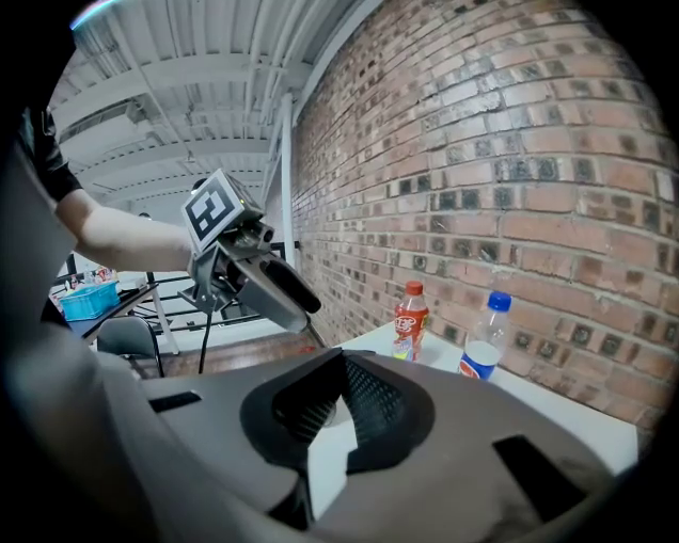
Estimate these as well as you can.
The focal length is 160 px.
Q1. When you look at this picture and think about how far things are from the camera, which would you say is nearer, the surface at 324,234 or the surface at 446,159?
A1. the surface at 446,159

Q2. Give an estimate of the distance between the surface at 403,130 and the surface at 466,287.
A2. 52.9 centimeters

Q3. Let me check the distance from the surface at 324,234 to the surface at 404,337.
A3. 93.5 centimeters

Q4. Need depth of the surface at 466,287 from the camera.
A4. 35.1 centimeters

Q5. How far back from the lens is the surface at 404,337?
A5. 28.2 centimeters

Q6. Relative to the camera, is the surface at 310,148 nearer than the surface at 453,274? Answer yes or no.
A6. no

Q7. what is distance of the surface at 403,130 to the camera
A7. 41.1 centimeters

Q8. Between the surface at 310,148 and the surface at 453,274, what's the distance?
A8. 138.5 centimeters

